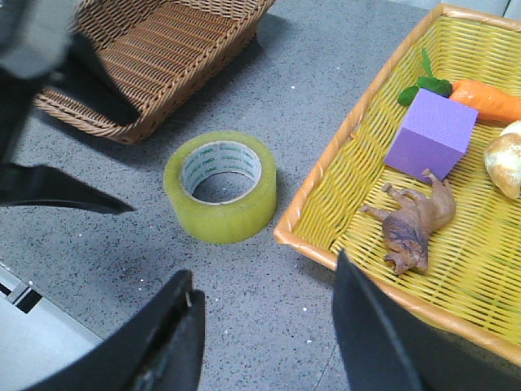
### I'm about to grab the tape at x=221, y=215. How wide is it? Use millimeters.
Best guess: 108 millimeters.

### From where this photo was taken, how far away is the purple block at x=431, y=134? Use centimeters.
The depth is 37.3 centimeters.

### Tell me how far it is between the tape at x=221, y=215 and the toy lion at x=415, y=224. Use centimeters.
Approximately 17.0 centimeters.

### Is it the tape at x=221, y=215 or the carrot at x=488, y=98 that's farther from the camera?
The carrot lies farther out.

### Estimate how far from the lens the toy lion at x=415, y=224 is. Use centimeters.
Maybe 34.6 centimeters.

